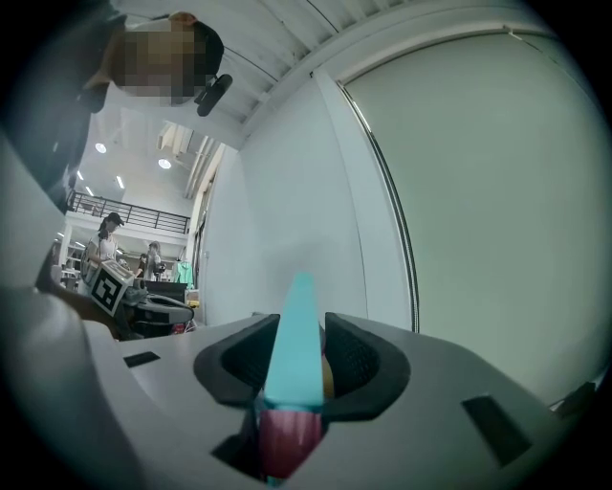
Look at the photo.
Query: Quick one: pixel column 178, row 200 or pixel column 256, row 274, which is farther out from the camera?
Result: pixel column 178, row 200
Query: Compute the depth of pixel column 220, row 247 in camera coordinates. In mm, please. Roughly is fine.
Result: 1381
Query: Say how far pixel column 239, row 310 is from pixel column 222, row 146. In mm, please. Roughly is fine.
Result: 4535
Query: Need depth of pixel column 222, row 146 from the camera. In mm, please. Roughly is fine.
Result: 3418
Query: What is the distance between the camera and pixel column 361, row 221? In mm, please. Roughly is fine.
Result: 411
